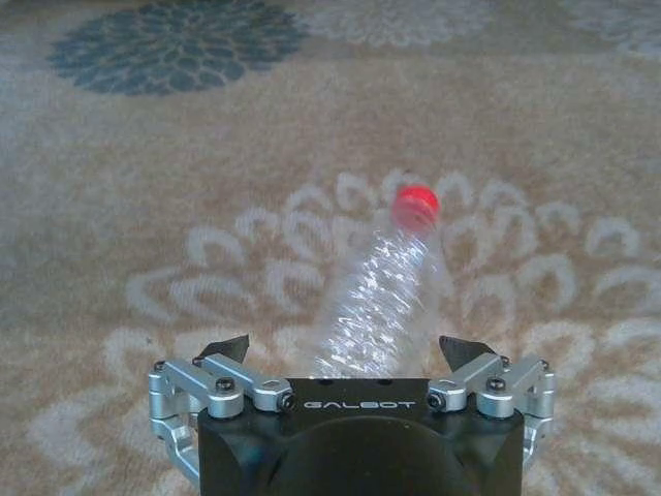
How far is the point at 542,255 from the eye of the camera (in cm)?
30.2

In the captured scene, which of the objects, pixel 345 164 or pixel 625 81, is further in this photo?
pixel 625 81

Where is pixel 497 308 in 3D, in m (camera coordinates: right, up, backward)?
(0.115, -0.039, -0.271)

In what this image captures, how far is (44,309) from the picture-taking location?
0.28 metres

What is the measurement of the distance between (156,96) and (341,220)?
1.015 feet

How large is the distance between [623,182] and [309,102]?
32.3 cm

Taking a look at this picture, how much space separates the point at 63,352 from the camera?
0.840 ft

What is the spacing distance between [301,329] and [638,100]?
1.537 ft

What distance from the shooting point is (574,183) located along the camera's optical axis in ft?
1.17

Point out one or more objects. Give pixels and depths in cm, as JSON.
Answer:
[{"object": "red cap", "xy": [417, 200], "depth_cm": 30.4}]

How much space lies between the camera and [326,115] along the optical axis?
44.5 cm

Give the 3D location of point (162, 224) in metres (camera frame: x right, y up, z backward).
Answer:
(-0.135, 0.021, -0.334)

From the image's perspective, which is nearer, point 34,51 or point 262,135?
point 262,135

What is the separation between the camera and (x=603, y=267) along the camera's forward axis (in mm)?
293

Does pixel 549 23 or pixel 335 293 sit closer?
pixel 335 293

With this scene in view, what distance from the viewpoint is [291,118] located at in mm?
443

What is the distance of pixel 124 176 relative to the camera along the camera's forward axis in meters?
0.38

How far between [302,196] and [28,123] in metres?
0.34
